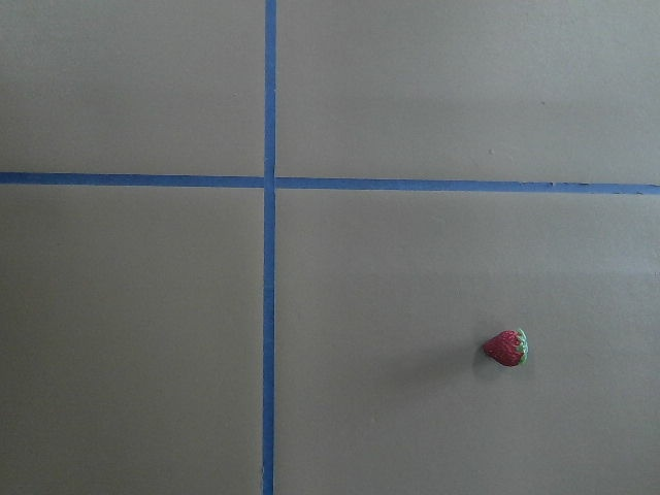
The real-world width of the strawberry located at [507, 348] is close to 1.4 inches.
